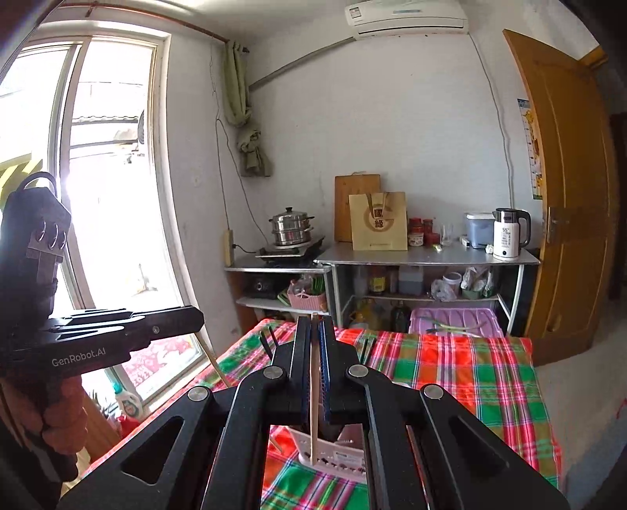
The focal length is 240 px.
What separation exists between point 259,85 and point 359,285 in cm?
171.7

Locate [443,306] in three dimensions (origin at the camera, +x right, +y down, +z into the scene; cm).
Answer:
(81.9, 26.7, 132.2)

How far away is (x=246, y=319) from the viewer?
5.640 ft

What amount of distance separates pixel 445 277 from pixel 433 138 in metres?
0.885

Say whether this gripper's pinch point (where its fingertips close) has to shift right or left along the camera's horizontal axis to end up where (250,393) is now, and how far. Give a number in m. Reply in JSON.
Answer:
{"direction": "left", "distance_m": 0.020}

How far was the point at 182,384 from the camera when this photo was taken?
1.210 m

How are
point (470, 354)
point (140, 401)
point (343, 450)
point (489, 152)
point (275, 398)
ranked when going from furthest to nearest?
point (489, 152) > point (140, 401) > point (470, 354) > point (343, 450) > point (275, 398)

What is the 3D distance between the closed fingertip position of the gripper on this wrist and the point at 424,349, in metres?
0.487

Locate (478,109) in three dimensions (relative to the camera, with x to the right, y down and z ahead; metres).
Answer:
(1.047, -0.965, 1.008)

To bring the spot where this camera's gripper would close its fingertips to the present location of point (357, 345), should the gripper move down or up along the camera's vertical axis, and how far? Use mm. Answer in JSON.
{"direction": "down", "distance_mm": 167}

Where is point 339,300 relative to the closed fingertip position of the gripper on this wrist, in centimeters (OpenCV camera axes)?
(15.1, 16.8, 119.5)

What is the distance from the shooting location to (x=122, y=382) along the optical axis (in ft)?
2.857

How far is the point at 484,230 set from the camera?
1.063m

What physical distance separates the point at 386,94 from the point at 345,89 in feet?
0.938

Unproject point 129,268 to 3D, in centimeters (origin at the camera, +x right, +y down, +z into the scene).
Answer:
(-253.5, 6.6, 266.7)

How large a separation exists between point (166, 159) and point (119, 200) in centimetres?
159.2

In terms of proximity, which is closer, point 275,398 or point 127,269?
point 275,398

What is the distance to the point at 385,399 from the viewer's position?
6.4 centimetres

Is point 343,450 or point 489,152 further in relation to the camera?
point 489,152

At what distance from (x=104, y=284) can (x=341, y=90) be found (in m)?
3.278

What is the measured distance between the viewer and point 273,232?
1514 millimetres

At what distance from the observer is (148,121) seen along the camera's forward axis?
1.014 meters

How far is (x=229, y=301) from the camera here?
5.169ft

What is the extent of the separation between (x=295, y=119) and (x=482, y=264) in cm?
151.2

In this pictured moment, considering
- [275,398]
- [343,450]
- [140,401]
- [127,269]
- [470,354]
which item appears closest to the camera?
[275,398]

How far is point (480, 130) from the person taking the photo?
3.460 feet

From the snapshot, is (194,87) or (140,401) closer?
(140,401)
